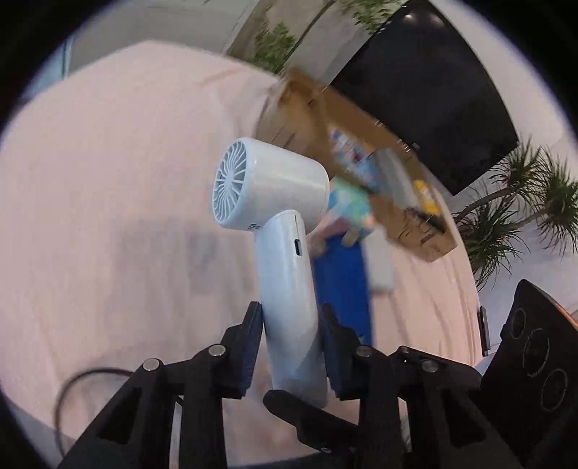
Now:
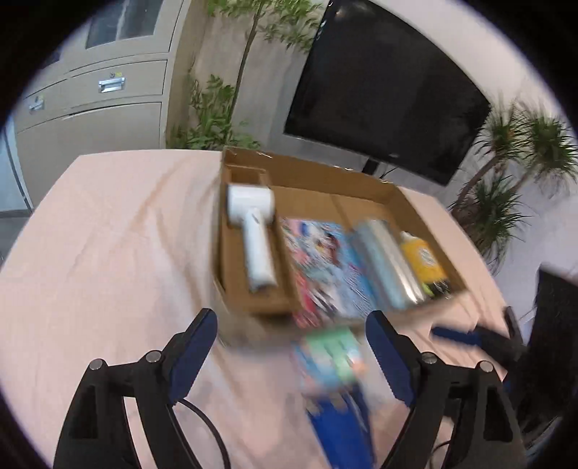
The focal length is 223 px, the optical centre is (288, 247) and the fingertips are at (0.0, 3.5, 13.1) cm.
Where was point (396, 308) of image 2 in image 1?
[397, 207]
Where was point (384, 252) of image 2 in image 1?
[396, 175]
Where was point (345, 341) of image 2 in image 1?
[362, 198]
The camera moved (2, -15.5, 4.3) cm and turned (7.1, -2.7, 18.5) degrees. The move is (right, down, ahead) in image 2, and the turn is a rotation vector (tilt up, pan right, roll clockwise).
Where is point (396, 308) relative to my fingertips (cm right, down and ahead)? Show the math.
In image 1: (397, 207)
Lens distortion: too large to triangulate
Estimated depth: about 28.0 cm
Right of the camera: about 15.2 cm
Down from the camera: about 8.7 cm
Offset = (right, down, depth) - fingertips = (15.2, 8.7, 28.0) - (0.0, 3.5, 13.1) = (15.2, 5.2, 14.9) cm
Between the fingers? no
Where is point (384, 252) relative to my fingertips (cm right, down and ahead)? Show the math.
In image 1: (396, 175)
Lens distortion: too large to triangulate
Estimated depth: about 33.2 cm
Right of the camera: about 15.2 cm
Down from the camera: about 0.8 cm
Offset = (right, down, depth) - fingertips = (15.2, 0.8, 33.2) - (0.0, 3.5, 13.1) = (15.2, -2.7, 20.1) cm
Between the fingers? no
